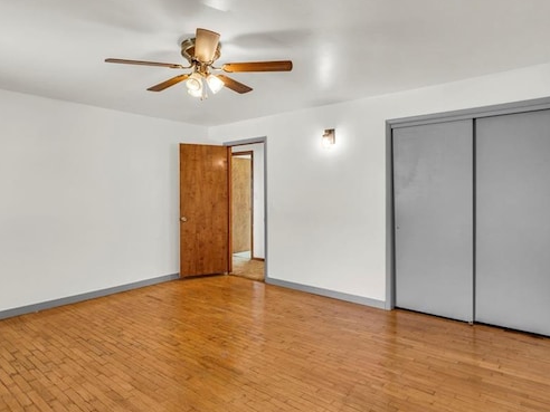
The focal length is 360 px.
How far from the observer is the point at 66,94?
12.6 feet

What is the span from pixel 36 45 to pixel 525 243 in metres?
4.58

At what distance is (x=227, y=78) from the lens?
2662 mm

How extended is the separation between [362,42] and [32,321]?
13.7 feet

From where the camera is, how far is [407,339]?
345 centimetres

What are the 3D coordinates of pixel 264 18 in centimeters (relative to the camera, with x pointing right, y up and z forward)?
(-7, 121, 226)

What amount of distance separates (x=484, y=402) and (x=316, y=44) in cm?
272

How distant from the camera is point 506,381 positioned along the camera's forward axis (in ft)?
9.01

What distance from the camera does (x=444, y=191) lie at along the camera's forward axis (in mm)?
3988

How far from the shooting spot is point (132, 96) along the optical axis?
13.1ft

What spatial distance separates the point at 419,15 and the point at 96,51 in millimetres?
2349

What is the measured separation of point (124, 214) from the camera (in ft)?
15.9

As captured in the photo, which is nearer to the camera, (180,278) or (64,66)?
(64,66)

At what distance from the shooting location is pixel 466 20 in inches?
95.1

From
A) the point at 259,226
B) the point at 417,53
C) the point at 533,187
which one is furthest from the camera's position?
the point at 259,226

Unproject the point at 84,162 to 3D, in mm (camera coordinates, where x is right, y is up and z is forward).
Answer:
(-2445, 559, 4386)

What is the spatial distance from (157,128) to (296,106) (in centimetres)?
212

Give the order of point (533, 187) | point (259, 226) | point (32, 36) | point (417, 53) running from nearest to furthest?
point (32, 36) → point (417, 53) → point (533, 187) → point (259, 226)

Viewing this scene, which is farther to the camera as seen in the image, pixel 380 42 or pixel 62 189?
pixel 62 189

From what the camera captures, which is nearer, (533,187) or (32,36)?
(32,36)

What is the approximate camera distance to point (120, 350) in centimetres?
304

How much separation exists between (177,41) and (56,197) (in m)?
2.73

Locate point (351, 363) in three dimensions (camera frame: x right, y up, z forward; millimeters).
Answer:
(598, -1249, 2939)
